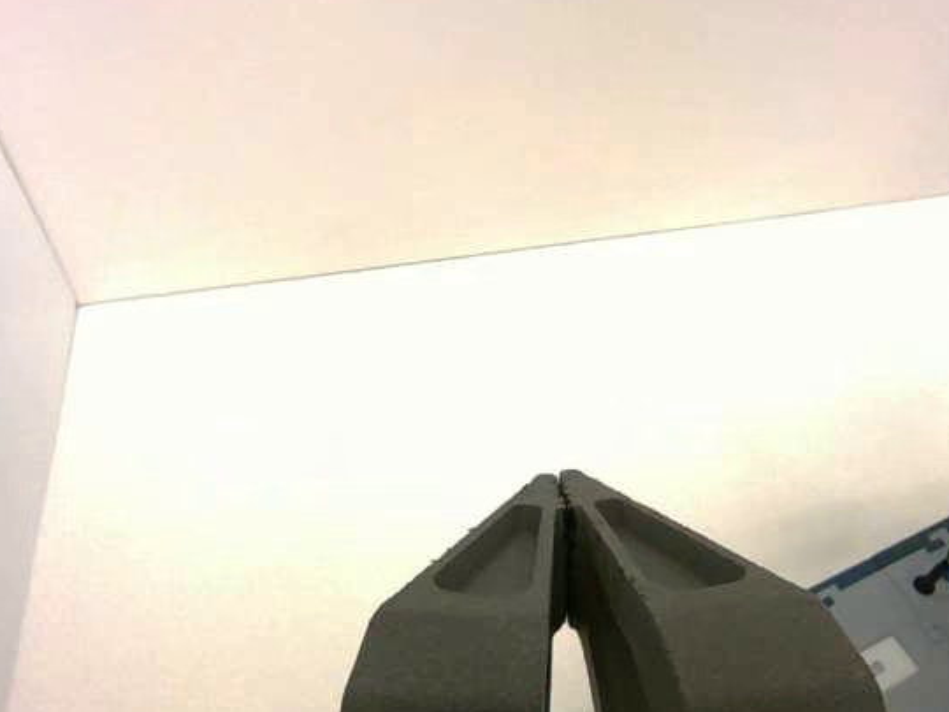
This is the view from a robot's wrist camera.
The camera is 0.563 meters above the work surface.
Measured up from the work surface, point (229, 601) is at 0.000 meters.
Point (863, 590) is 0.092 meters above the work surface.
